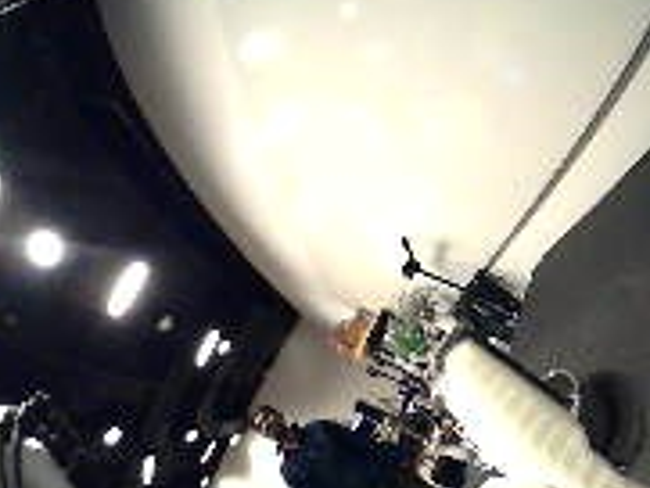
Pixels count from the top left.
- Range to the spot at pixel 357,249? Use a full sentence.
- Measured from the camera, the spot at pixel 357,249 is 1811 mm away.
- Calculate the distance from the spot at pixel 357,249 to the spot at pixel 612,357. Use a full sentence.
- The Euclidean distance from the spot at pixel 357,249 to the spot at pixel 612,357 measures 1579 mm.
- Need to know the nearer one: the spot at pixel 335,220 or the spot at pixel 594,77. Use a full sentence.
- For the spot at pixel 335,220 versus the spot at pixel 594,77, closer to the camera is the spot at pixel 594,77.
- Not the pixel distance, the real one: how far is the spot at pixel 346,410 from the spot at pixel 572,59? Use a full sentence.
- The Euclidean distance from the spot at pixel 346,410 to the spot at pixel 572,59 measures 6651 mm.
- Now find how far the spot at pixel 576,59 is from the spot at pixel 594,77. Use a full sentence.
- Measured point to point, the spot at pixel 594,77 and the spot at pixel 576,59 are 55 mm apart.
- Estimate depth: the spot at pixel 346,410. Use a full sentence.
- Along the camera's viewing axis, the spot at pixel 346,410 is 5601 mm out.
- distance from camera to the spot at pixel 576,59? Use a full sentence.
- In camera coordinates, the spot at pixel 576,59 has a depth of 336 mm.
